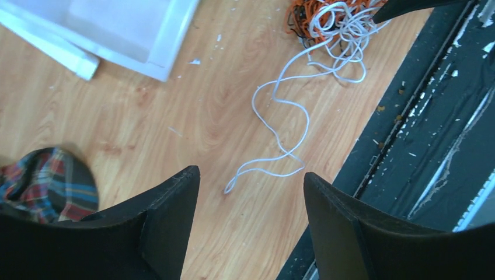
Measure the sideways offset of the plaid cloth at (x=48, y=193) from the jaws. (in cm) 27.2 cm left.
How much farther forward along the gripper's pointing direction is the plaid cloth than the fingertips (cm)? 7.4 cm.
